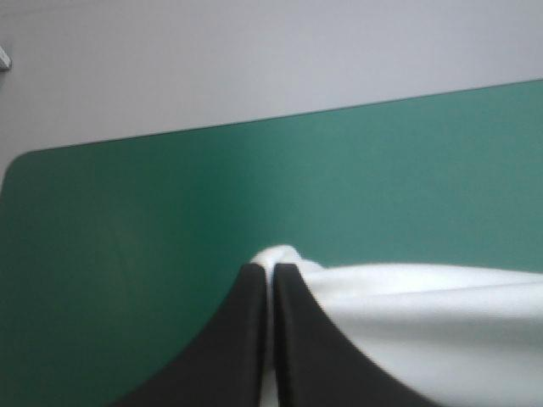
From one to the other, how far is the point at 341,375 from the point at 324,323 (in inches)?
0.74

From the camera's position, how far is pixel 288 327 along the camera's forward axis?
3.29 inches

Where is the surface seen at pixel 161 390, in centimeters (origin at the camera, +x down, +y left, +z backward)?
(3.1, 1.6, -6.3)

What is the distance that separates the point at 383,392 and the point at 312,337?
0.78 inches

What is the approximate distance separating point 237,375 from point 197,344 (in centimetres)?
1.2

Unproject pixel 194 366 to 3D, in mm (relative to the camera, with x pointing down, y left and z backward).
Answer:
(30, 12, -70)

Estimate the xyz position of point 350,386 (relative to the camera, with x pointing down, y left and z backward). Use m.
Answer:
(0.031, -0.012, -0.063)

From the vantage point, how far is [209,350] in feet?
0.25

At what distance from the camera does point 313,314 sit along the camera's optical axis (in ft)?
0.29

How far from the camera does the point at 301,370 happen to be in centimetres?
6.9

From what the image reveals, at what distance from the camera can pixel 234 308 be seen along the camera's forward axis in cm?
9.1

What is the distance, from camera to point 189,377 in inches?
2.59

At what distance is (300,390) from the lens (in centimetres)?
6.2

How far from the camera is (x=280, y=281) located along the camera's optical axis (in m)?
0.10

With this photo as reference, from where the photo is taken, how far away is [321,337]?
0.262 feet
